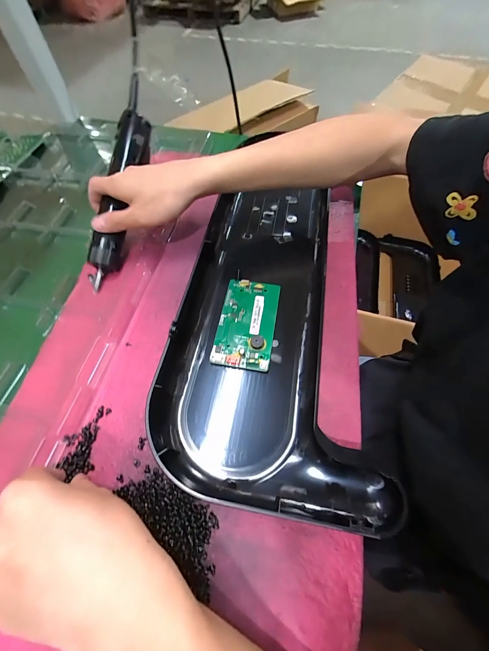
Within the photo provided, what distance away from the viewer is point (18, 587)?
143mm

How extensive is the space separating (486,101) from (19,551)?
171.6 centimetres

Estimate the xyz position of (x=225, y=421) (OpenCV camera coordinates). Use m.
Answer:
(-0.018, 0.090, 0.269)

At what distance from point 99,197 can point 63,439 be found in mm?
269

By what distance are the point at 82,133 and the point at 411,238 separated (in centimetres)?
104.1

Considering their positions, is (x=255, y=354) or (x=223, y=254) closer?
(x=255, y=354)

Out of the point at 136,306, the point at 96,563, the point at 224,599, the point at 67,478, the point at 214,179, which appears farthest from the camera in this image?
the point at 136,306

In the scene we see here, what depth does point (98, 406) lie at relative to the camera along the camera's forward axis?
0.28m

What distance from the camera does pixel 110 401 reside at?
0.912 ft

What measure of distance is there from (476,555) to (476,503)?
0.04 metres

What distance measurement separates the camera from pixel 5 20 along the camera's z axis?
43.7 cm

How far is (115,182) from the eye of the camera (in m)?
0.31

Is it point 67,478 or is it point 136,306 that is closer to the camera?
point 67,478

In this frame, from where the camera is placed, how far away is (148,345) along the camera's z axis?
1.010 feet

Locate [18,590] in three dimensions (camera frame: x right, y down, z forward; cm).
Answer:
(-11.2, 13.2, 14.2)

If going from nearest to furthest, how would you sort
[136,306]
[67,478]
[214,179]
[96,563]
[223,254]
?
[96,563]
[67,478]
[214,179]
[136,306]
[223,254]

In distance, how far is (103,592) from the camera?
5.41 inches

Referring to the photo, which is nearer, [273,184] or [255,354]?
[255,354]

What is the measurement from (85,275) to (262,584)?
349 millimetres

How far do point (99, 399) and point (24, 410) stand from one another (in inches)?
2.73

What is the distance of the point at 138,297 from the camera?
340 millimetres

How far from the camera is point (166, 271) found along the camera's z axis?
0.36 m

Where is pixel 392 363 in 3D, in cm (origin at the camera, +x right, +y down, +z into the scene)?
(24.5, 6.4, 47.4)
